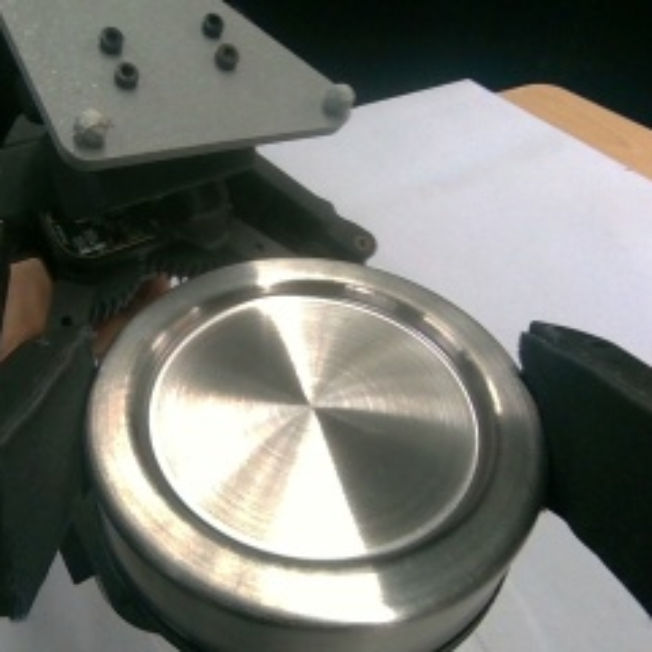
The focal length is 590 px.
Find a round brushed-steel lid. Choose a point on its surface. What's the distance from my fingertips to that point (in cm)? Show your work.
Where the fingertips would meet: pixel (301, 359), depth: about 11.2 cm
Round brushed-steel lid: pixel (316, 457), depth: about 8.0 cm
Ahead = object depth - fingertip depth = 8.0 - 11.2 = -3.2 cm
Right of the fingertips: about 0.0 cm
Down from the fingertips: about 1.1 cm
Straight-line distance = sqrt(ahead^2 + right^2 + down^2) = sqrt((-3.2)^2 + 0.0^2 + 1.1^2) = 3.4 cm
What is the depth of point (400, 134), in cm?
50.0
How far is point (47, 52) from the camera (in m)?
0.109
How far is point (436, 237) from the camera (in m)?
0.394
